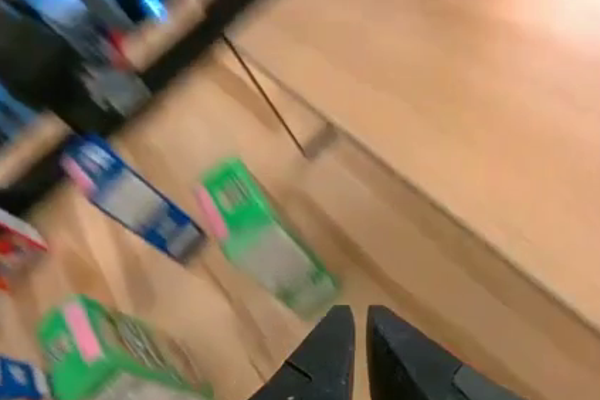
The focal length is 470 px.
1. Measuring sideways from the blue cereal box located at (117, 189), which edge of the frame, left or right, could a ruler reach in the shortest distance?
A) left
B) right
A
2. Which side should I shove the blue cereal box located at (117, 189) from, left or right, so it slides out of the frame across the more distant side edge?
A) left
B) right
A
